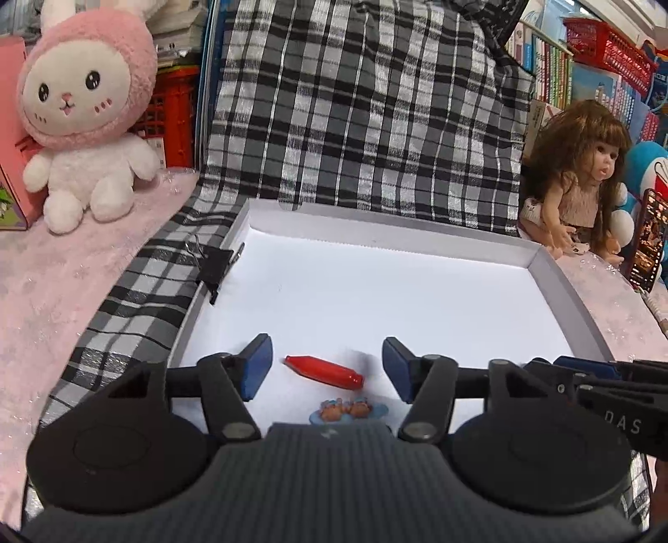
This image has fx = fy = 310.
What's the distance to the spot at (287, 204) from the camera position? Answer in centimetres. -> about 26 centimeters
how far the spot at (528, 285) from the spot at (463, 183)
Answer in centimetres. -> about 15 centimeters
how about the spot at (244, 254), is it farther than 10 centimeters from the camera -> yes
Under 20 centimeters from the camera, the spot at (502, 254)? -> no
Need depth of the spot at (395, 111) from the camera. Answer in centimetres. -> about 31 centimeters
Determine whether the spot at (528, 285) is positioned at a distance of less than 11 centimeters from the camera. -> no
